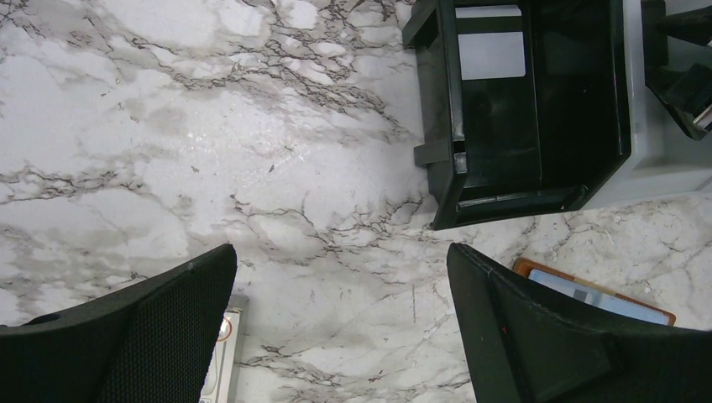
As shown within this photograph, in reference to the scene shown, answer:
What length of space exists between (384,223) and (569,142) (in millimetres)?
153

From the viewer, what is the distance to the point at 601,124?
0.789ft

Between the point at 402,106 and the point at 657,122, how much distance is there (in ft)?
0.614

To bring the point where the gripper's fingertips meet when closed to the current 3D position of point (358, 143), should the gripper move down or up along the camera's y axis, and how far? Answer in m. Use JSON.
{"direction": "up", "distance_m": 0.067}

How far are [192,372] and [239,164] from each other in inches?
7.33

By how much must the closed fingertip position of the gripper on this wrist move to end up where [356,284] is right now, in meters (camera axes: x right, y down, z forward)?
(0.005, 0.044, 0.141)

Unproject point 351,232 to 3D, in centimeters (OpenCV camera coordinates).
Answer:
(-0.6, 2.1, 28.7)

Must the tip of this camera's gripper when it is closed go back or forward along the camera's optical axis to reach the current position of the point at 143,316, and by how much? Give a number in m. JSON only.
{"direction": "back", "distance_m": 0.065}

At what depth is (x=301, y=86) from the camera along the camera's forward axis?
27.5 centimetres

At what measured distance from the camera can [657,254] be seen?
329 millimetres

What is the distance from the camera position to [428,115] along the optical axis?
10.80 inches

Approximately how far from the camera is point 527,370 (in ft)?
0.272

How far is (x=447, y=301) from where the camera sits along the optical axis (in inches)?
11.91

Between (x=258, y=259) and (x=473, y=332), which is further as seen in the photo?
(x=258, y=259)

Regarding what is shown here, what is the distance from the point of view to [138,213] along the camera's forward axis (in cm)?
26.4

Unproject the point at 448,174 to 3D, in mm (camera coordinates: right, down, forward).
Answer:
(57, -20, 230)

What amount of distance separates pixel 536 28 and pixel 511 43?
22mm

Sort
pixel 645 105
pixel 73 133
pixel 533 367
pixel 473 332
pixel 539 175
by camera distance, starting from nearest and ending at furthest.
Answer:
1. pixel 533 367
2. pixel 473 332
3. pixel 645 105
4. pixel 73 133
5. pixel 539 175

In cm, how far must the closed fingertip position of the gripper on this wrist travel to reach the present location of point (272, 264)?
14.6

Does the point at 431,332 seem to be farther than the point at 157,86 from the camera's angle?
Yes

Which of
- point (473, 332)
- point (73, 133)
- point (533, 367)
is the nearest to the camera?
point (533, 367)

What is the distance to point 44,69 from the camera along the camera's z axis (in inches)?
9.81

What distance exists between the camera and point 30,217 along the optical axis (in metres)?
0.254

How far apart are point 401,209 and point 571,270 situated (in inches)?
6.45

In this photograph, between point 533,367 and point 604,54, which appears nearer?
point 533,367

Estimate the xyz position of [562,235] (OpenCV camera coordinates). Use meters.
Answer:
(0.176, 0.025, 0.314)

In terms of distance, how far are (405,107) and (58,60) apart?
0.819 feet
